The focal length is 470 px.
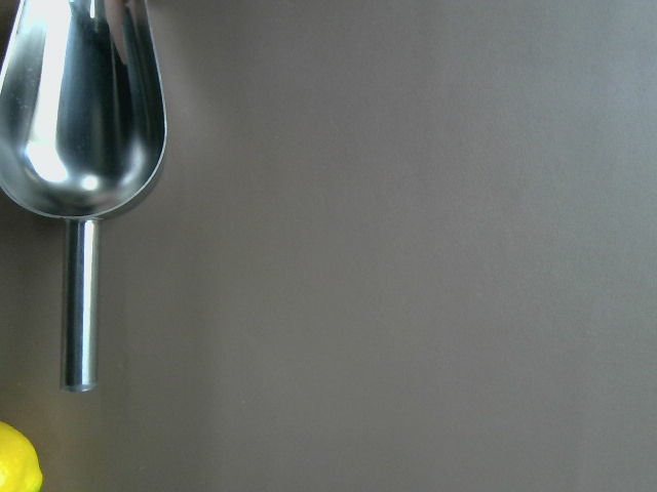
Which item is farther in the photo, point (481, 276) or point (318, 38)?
point (481, 276)

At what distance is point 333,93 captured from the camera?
1.013 ft

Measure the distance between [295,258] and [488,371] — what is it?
157 millimetres

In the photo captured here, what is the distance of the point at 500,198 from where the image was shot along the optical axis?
1.057 ft

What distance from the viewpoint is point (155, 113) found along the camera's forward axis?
0.276m

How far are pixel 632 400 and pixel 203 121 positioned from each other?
358 millimetres

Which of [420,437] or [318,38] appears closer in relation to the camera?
[318,38]

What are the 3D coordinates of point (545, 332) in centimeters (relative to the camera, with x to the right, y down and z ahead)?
(15.1, 6.2, 33.3)

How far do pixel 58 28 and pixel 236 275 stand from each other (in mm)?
181

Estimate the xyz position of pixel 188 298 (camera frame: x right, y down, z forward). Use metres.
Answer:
(-0.094, 0.036, 0.315)

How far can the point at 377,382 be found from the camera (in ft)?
1.077

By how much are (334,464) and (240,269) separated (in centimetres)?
15.2

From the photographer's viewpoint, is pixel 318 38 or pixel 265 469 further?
pixel 265 469

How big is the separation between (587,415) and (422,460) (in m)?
0.124

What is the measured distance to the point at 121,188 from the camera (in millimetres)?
283

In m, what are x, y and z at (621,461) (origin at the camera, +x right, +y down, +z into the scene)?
(0.214, 0.159, 0.346)

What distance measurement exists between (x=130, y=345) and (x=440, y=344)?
20.9 cm

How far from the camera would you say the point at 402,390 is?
0.330 metres

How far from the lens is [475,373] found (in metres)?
0.332

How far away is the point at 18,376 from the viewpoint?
0.312 meters

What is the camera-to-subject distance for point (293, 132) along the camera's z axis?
1.015 ft
